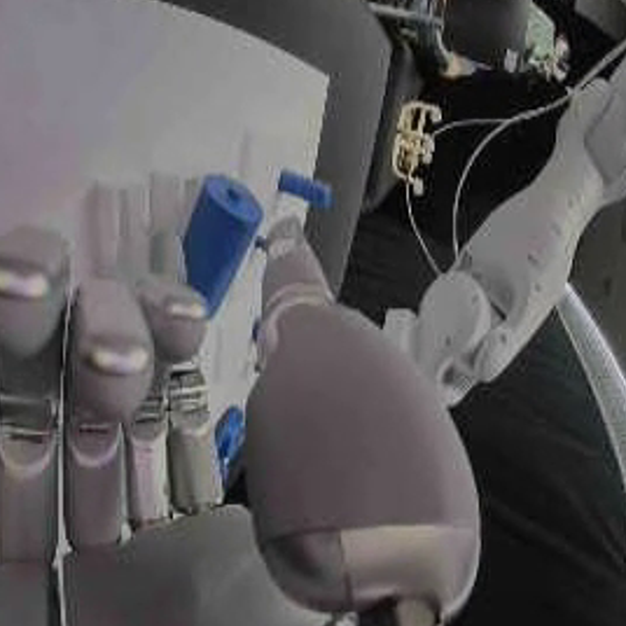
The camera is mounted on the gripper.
> Could you estimate how far the blue peg @ (x=220, y=237) is from the camera in inches? No need to be exact.
6 in
> Which of these two is further from the camera: point (x=110, y=145), point (x=15, y=29)?
point (x=110, y=145)
> what is distance of point (x=239, y=297) to the camera
Give it in inches. No need to be exact.
10 in
> What distance separates point (x=26, y=24) from the blue peg @ (x=220, y=237) in inches? No need to be exact.
4 in
> What distance separates point (x=26, y=24) from the camera in inches? No need to be exact.
2 in
> Determine the additional camera distance of point (x=197, y=78) over point (x=3, y=94). Give it in inches. No need to be exact.
3 in
> Report the depth value at point (x=40, y=26). Give it in inches. No need to be exact.
2 in
